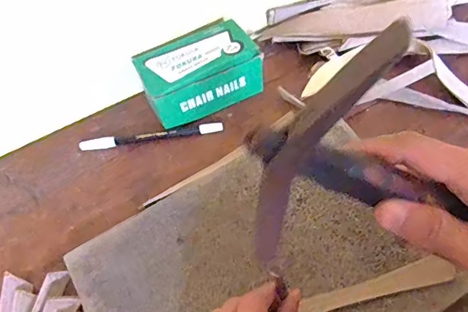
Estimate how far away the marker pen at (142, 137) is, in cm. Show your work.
Edges: (78, 147), (223, 126)
Physical size across the view ≈ 15.3 cm
Size in the image = √((223 - 78)² + (147 - 126)²) = 147 px
Focal length ≈ 430 px
Depth = focal length · physical size / size in the image = 430 · 15.3 / 147 = 44.8 cm
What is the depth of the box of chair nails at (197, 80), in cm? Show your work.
Edges: (145, 96), (258, 47)
Physical size across the view ≈ 13.1 cm
Size in the image = √((258 - 145)² + (96 - 47)²) = 123 px
Depth = focal length · physical size / size in the image = 430 · 13.1 / 123 = 45.8 cm
